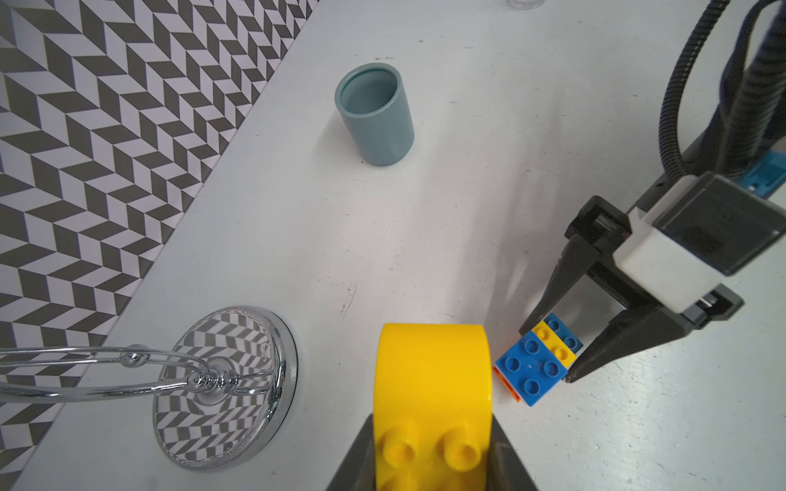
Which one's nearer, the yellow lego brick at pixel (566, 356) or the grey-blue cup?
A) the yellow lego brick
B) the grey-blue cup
A
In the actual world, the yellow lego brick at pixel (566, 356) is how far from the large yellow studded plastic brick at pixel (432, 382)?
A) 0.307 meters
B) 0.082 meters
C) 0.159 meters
C
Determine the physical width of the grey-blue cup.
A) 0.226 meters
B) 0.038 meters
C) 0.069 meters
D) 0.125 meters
C
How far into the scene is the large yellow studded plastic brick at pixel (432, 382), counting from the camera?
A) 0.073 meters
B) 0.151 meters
A
